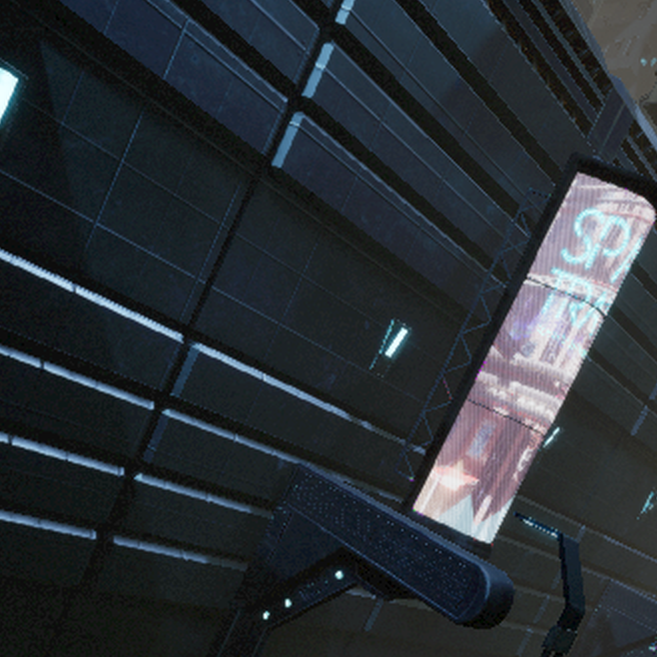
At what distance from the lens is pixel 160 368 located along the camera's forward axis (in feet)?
25.9

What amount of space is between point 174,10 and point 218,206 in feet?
6.90

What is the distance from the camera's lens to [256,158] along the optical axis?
8.39 meters

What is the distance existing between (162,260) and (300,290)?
2.22 meters

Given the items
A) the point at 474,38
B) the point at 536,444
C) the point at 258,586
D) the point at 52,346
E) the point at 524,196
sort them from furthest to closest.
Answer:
the point at 536,444, the point at 524,196, the point at 474,38, the point at 258,586, the point at 52,346

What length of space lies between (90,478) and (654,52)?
55.6m

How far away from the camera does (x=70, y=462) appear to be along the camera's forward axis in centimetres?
729

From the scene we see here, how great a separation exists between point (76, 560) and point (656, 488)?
637 inches

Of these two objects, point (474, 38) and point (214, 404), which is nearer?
point (214, 404)

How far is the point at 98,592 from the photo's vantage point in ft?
26.4

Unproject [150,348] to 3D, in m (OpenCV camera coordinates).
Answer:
(-2.23, 0.27, 7.77)

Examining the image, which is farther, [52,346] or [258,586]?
[258,586]

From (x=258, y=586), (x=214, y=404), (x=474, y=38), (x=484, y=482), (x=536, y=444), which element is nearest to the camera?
(x=214, y=404)

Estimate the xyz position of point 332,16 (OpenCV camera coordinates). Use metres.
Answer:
(-0.06, -3.78, 8.91)

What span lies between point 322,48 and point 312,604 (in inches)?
287

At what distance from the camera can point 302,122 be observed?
8.67 metres

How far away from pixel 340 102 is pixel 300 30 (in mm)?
996

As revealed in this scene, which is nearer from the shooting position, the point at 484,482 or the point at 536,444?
the point at 484,482

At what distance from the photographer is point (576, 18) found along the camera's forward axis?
12.8m

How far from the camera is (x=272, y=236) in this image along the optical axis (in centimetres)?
893

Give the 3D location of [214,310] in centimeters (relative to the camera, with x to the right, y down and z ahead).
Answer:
(-156, -20, 853)

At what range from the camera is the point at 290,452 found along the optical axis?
9.84 meters

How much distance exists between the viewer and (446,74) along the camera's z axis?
10.1 metres
